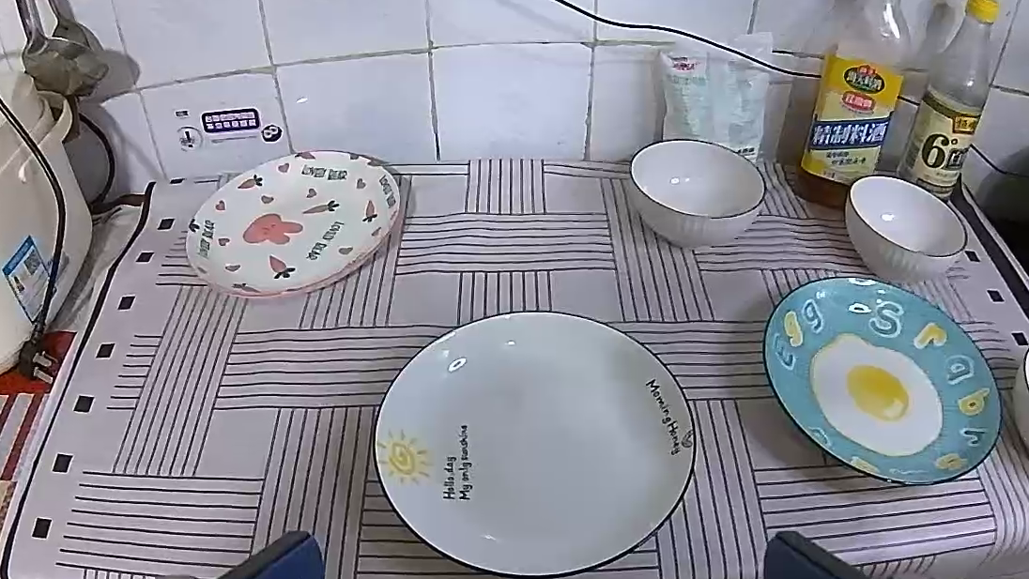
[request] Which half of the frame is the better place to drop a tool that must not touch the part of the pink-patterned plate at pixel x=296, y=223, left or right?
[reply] Right.
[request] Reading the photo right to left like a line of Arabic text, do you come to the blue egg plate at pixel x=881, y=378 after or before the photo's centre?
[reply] Before.
